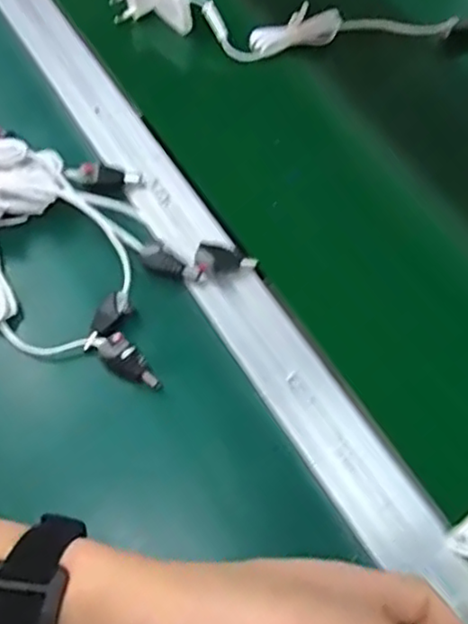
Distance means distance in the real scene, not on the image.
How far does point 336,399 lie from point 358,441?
0.03m

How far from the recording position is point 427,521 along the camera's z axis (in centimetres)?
36.3

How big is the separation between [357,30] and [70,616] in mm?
480

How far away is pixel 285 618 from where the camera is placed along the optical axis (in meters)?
0.24

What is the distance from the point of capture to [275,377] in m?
0.40

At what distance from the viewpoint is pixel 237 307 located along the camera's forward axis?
1.372ft

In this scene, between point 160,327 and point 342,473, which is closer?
point 342,473

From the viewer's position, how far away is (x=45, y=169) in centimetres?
43.6

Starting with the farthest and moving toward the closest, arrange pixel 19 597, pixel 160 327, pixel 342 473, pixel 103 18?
pixel 103 18, pixel 160 327, pixel 342 473, pixel 19 597

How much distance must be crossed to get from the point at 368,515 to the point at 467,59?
0.39m

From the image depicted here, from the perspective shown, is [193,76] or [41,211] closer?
[41,211]

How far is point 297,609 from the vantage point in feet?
0.80

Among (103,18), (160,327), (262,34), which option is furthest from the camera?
(103,18)

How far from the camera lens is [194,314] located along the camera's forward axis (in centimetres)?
41.6

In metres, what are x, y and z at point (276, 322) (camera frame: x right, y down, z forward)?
(0.027, 0.006, 0.415)

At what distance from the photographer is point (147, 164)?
484 millimetres

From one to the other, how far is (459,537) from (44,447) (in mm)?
243

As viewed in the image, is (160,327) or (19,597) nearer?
(19,597)

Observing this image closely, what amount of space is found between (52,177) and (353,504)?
27.7 cm

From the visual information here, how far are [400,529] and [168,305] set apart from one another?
0.19 metres

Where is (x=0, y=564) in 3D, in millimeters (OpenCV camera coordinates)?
(-93, 100, 272)

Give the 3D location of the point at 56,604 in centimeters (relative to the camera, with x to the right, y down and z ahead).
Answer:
(-6.9, 11.3, 26.4)

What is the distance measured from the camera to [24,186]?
1.389 ft
